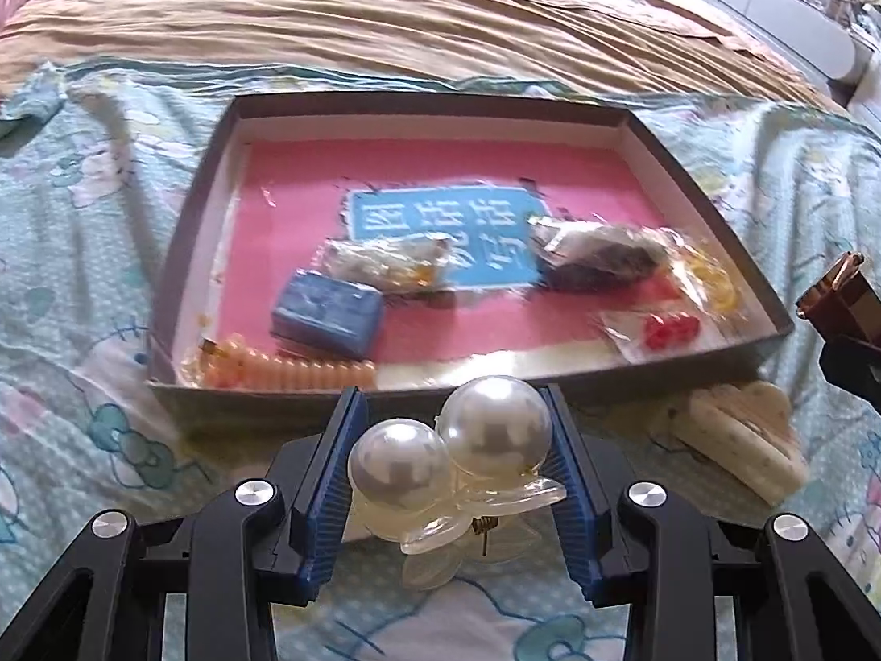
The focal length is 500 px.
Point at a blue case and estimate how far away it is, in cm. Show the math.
Pixel: (329, 315)
Edge pixels: (278, 299), (377, 328)
Size in pixels = √((377 - 278)² + (328 - 299)²) = 103 px
True size ≈ 4.4 cm
Distance from the camera = focal length · true size / size in pixels = 500 · 4.4 / 103 = 21.4 cm
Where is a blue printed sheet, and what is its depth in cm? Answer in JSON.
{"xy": [47, 220], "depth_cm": 24.7}
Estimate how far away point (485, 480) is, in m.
0.091
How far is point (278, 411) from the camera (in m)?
0.166
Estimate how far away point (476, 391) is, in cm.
9.9
